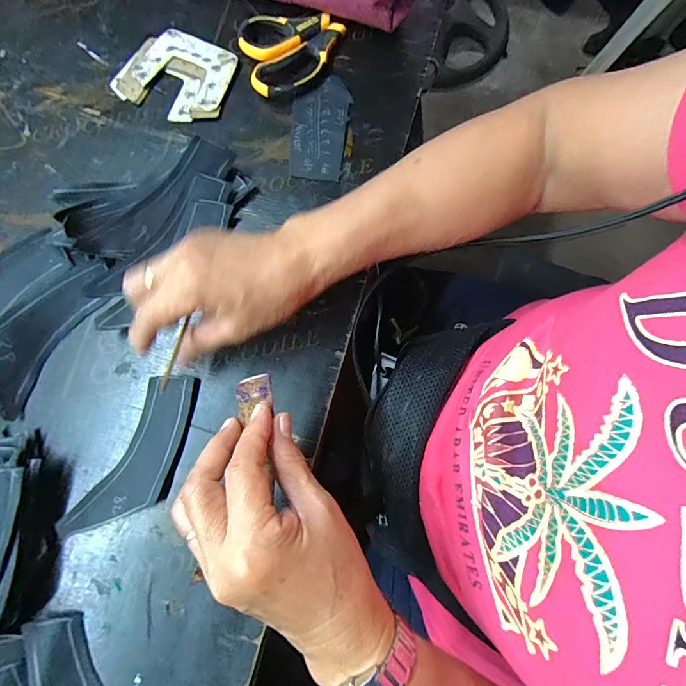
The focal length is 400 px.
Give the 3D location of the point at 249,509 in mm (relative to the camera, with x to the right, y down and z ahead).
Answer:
(-45, 80, 191)

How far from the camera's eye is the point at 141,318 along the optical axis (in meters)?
0.257

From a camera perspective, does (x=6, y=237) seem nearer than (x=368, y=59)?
Yes

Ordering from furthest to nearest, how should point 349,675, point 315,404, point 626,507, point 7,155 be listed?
point 7,155, point 315,404, point 349,675, point 626,507

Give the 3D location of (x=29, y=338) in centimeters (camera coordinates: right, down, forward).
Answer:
(-24.7, -0.4, 31.2)

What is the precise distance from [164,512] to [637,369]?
0.319m

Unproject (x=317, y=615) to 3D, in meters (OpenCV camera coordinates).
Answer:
(-0.013, 0.134, 0.195)

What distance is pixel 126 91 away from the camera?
372mm

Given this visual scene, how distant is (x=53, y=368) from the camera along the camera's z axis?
1.055 feet

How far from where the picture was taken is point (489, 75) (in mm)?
1272

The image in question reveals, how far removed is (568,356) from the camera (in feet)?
0.713

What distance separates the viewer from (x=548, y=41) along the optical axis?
125.9 centimetres

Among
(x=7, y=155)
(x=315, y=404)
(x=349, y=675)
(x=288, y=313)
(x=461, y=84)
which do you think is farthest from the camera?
(x=461, y=84)

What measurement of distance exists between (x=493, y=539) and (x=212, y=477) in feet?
0.521

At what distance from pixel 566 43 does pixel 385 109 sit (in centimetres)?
130.5

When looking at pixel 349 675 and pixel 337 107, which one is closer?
pixel 349 675

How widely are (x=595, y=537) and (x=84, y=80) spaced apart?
531mm

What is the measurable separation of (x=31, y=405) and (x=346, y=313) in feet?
0.863

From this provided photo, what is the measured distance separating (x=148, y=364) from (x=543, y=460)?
0.293 m

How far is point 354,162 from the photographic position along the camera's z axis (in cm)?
36.5

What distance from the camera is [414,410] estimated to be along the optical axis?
14.20 inches

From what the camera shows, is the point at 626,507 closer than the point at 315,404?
Yes

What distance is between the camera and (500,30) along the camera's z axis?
4.209 feet
